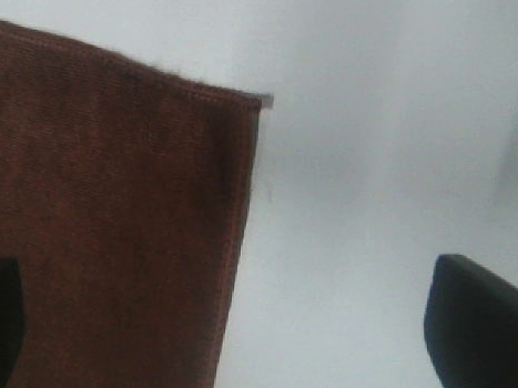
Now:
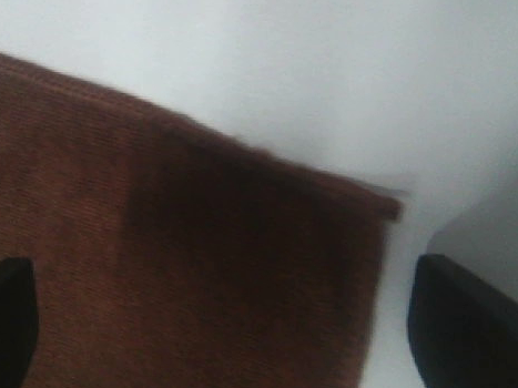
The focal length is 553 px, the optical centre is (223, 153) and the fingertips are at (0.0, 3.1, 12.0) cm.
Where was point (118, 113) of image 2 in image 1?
[68, 54]
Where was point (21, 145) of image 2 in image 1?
out of view
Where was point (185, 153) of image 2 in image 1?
[118, 80]
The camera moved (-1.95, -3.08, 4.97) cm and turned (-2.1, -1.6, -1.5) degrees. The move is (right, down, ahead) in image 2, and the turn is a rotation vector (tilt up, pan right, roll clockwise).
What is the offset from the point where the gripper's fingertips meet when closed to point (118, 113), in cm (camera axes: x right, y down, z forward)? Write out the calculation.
In image 1: (68, 54)
Lens distortion: small
With the camera's turn undone = (68, 54) rotated by (2.1, 1.6, 1.5) degrees = (86, 30)
Parallax in y = 30 - 113 = -83 px
Pixels from centre = 30 - 153 = -123 px
Depth = (focal length × move down - pixels from centre × move ahead) / parallax = (553 × (-3.08) - (-123) × 4.97) / (-83) = (-1703.24 - (-611.31)) / (-83) = -1091.93 / (-83) = 13.2 cm
Right of the camera = (x - centre x) × depth / focal length = (118 - 223) × 13.2 / 553 = -2.5 cm
Down from the camera = (y - centre y) × depth / focal length = (113 - 153) × 13.2 / 553 = -1.0 cm
From the fingertips = (right, down, depth) - fingertips = (-2.5, -1.0, 13.2) - (0.0, 3.1, 12.0) = (-2.5, -4.1, 1.2) cm
If I closed now, would that point be between the fingertips? no
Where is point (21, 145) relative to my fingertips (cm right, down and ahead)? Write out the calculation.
In image 1: out of view, so can't triangulate
Depth ≈ 14.3 cm
Right of the camera = (x - centre x) × depth / focal length = (21 - 223) × 14.3 / 553 = -5.2 cm
Down from the camera = (y - centre y) × depth / focal length = (145 - 153) × 14.3 / 553 = -0.2 cm
From the fingertips = (right, down, depth) - fingertips = (-5.2, -0.2, 14.3) - (0.0, 3.1, 12.0) = (-5.2, -3.3, 2.3) cm
If I closed now, would that point be between the fingertips? no
